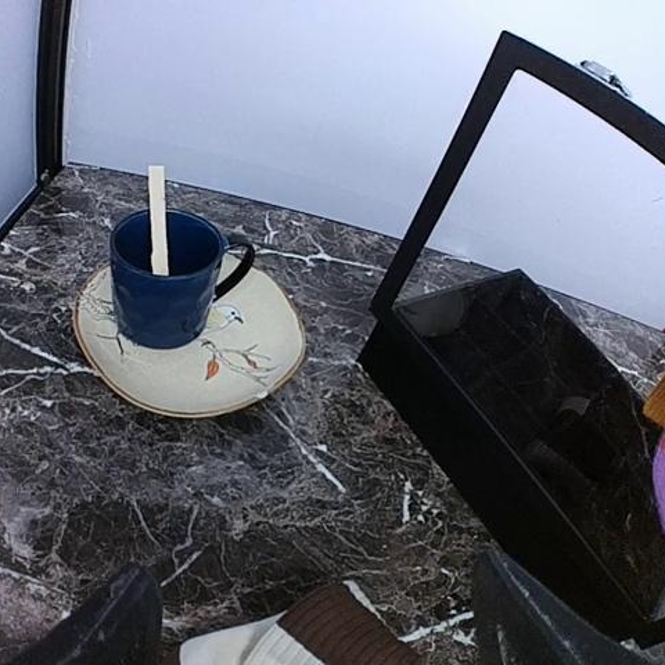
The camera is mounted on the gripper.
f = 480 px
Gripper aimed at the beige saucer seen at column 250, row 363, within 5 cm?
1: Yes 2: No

2

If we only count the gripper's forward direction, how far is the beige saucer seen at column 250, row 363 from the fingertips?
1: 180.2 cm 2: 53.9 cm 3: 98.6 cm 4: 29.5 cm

4

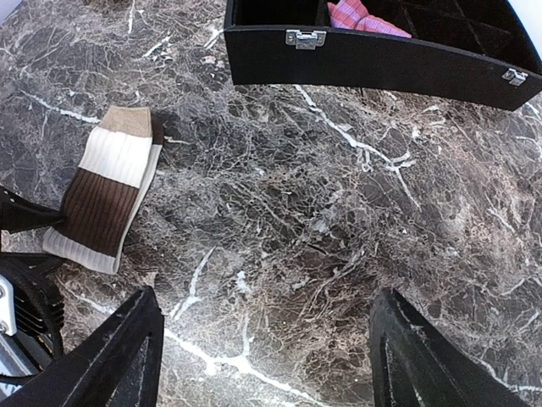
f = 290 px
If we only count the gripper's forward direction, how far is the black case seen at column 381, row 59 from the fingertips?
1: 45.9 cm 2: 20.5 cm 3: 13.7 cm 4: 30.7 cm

2

